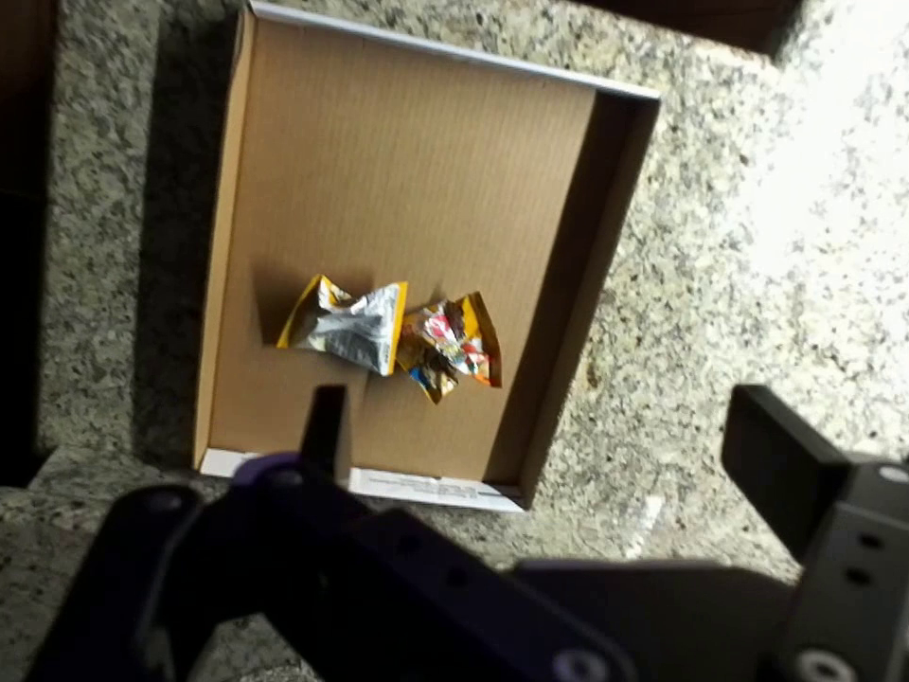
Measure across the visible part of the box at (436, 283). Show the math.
Actual size ~ 33.9 cm
Edge pixels: (213, 233), (590, 318)
Size in pixels = sqrt((590 - 213)**2 + (318 - 233)**2) = 386 px
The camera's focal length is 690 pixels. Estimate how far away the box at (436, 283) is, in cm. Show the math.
Distance from the camera = focal length * actual size / size in pixels = 690 * 33.9 / 386 = 60.6 cm
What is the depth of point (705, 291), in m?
0.642
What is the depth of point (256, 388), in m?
0.646
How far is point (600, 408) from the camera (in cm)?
68.1
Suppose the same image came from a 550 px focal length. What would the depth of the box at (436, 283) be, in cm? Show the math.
Distance from the camera = focal length * actual size / size in pixels = 550 * 33.9 / 386 = 48.3 cm
